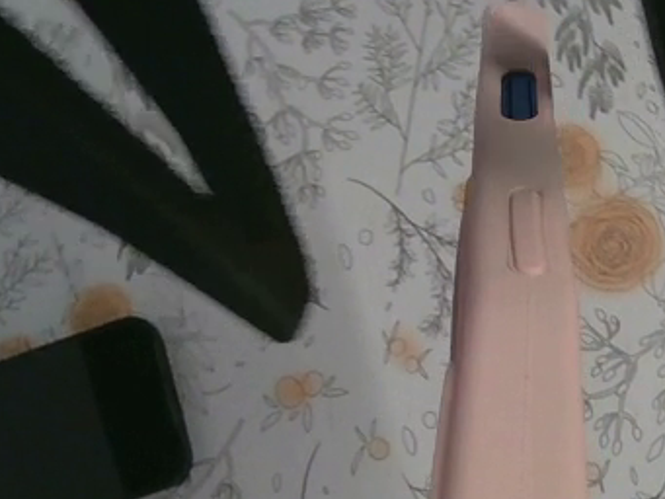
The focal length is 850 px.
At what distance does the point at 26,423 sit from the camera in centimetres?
35.8

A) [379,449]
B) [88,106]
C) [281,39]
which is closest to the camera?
[88,106]

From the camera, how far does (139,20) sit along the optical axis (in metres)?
0.131

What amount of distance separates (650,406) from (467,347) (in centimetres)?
24.8

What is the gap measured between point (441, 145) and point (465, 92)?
2.5 cm

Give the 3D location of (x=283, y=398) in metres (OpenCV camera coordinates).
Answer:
(-0.018, 0.059, 0.340)

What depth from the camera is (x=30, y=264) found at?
38.7 centimetres

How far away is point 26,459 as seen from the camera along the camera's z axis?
354 millimetres

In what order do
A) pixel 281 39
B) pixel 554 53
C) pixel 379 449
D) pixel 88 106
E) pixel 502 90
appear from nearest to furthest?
pixel 88 106
pixel 502 90
pixel 379 449
pixel 554 53
pixel 281 39

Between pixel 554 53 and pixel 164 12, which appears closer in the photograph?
pixel 164 12

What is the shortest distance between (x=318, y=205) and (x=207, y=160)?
0.226 metres

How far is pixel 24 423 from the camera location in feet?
1.174

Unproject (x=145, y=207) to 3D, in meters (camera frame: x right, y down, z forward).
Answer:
(-0.022, -0.005, 0.107)

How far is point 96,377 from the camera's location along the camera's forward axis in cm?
35.6

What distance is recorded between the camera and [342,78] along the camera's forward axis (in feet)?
1.217

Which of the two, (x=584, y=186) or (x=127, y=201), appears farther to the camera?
(x=584, y=186)

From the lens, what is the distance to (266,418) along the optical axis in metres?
0.340

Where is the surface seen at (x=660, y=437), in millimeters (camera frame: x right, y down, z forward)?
(122, 70, 296)

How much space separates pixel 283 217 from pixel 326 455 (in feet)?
0.686

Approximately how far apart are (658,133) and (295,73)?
156 millimetres

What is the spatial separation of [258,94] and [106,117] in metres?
0.277

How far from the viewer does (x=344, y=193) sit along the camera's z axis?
0.357 metres

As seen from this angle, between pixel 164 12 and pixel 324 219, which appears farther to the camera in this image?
pixel 324 219
